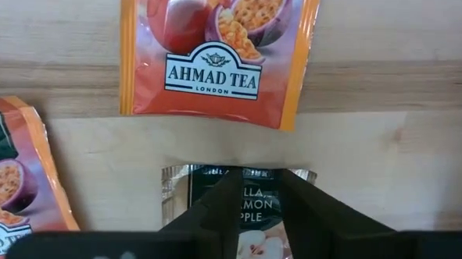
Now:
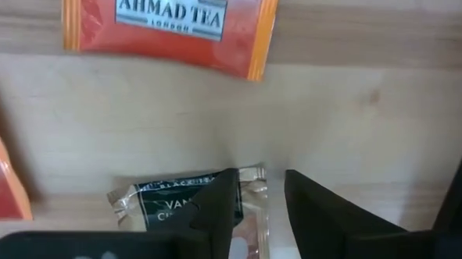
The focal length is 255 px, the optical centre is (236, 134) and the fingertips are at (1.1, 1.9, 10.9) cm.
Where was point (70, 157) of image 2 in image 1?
[121, 202]
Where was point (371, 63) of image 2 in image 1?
[393, 107]
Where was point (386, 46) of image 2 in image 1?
[407, 92]
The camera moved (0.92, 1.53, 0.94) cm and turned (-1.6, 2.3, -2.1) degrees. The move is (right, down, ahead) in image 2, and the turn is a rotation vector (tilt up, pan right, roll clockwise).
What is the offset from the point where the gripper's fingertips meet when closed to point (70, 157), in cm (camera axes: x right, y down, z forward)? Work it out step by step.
Match in image 1: (121, 202)
Lens distortion: small
With the camera's turn undone = (121, 202) rotated by (1.6, -2.3, 2.1) degrees = (107, 191)
Disparity in x = 107 - 70 = 37 px
Pixels from centre = 107 - 236 = -129 px
Depth = (focal length * move right - pixels from centre * move ahead) / disparity = (255 * 0.92 - (-129) * 0.94) / 37 = (234.6 - (-121.26)) / 37 = 355.86 / 37 = 9.6 cm
Right of the camera = (x - centre x) * depth / focal length = (70 - 236) * 9.6 / 255 = -6.2 cm
Down from the camera = (y - centre y) * depth / focal length = (157 - 134) * 9.6 / 255 = 0.9 cm
Offset = (right, down, depth) - fingertips = (-6.2, 0.9, 9.6) - (1.1, 1.9, 10.9) = (-7.3, -1.0, -1.3) cm
Is that point where the fingertips would close? no
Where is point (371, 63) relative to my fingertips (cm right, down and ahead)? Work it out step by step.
Match in image 1: (393, 107)
Lens distortion: small
With the camera's turn undone = (393, 107) rotated by (1.6, -2.3, 2.1) degrees = (381, 106)
Disparity in y = 106 - 63 = 43 px
Pixels from centre = 106 - 134 = -28 px
Depth = (focal length * move down - pixels from centre * move ahead) / disparity = (255 * 1.53 - (-28) * 0.94) / 43 = (390.15 - (-26.32)) / 43 = 416.47 / 43 = 9.7 cm
Right of the camera = (x - centre x) * depth / focal length = (371 - 236) * 9.7 / 255 = 5.1 cm
Down from the camera = (y - centre y) * depth / focal length = (63 - 134) * 9.7 / 255 = -2.7 cm
Offset = (right, down, depth) - fingertips = (5.1, -2.7, 9.7) - (1.1, 1.9, 10.9) = (4.0, -4.6, -1.2) cm
Is that point where the fingertips would close? no
